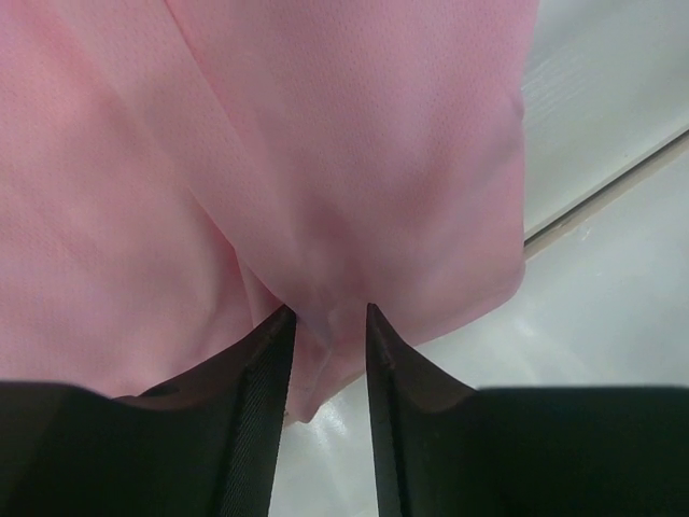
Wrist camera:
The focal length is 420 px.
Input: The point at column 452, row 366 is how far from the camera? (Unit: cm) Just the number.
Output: 22.0
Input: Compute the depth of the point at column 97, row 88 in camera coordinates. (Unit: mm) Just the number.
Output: 94
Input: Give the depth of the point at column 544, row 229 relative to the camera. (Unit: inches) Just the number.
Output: 7.6
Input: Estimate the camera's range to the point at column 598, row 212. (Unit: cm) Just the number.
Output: 18.9
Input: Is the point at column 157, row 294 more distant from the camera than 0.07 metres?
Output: Yes.
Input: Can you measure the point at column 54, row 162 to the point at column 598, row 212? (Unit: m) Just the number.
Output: 0.204
